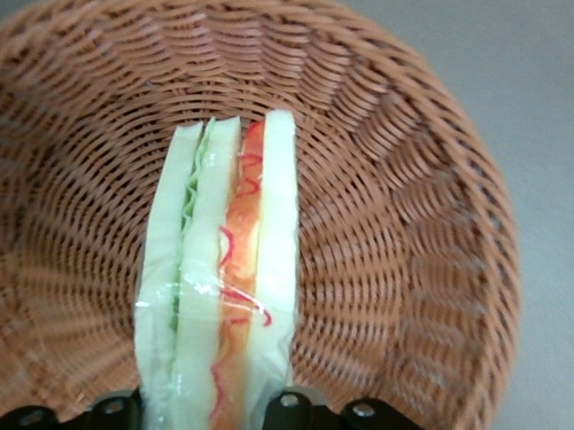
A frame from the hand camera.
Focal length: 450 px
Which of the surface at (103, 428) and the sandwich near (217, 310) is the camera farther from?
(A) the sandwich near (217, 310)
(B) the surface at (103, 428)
A
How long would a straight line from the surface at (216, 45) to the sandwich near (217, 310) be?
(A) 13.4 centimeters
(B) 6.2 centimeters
A
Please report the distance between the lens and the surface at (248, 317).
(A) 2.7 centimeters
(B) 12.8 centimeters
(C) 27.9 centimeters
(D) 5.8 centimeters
B
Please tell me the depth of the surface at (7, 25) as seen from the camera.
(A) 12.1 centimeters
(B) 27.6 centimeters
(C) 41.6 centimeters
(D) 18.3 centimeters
D
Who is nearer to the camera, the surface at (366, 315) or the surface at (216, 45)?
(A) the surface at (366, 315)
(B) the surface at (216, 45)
B
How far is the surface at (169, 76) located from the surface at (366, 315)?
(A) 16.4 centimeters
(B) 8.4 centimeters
A
